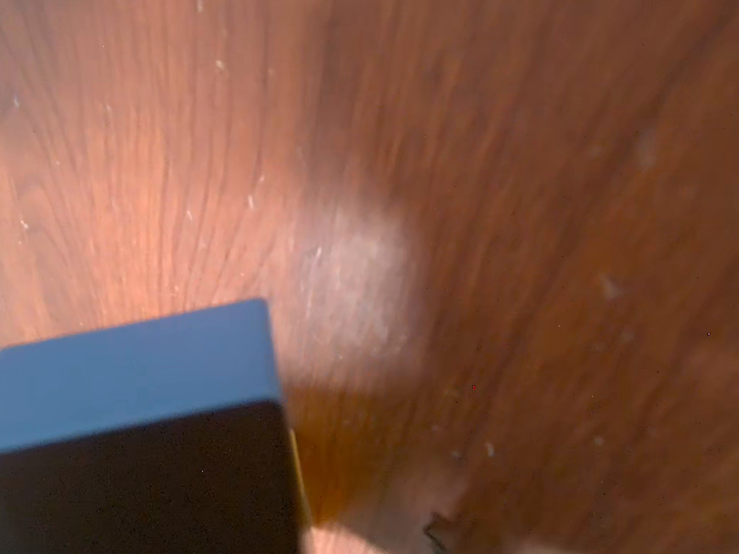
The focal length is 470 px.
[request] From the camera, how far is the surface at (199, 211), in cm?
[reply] 9 cm
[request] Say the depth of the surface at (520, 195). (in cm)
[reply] 6 cm
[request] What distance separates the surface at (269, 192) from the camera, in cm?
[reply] 8 cm
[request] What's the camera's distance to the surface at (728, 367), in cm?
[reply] 6 cm
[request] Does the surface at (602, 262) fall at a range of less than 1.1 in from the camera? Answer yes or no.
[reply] no
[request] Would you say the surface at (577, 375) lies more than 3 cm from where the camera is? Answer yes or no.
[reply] yes
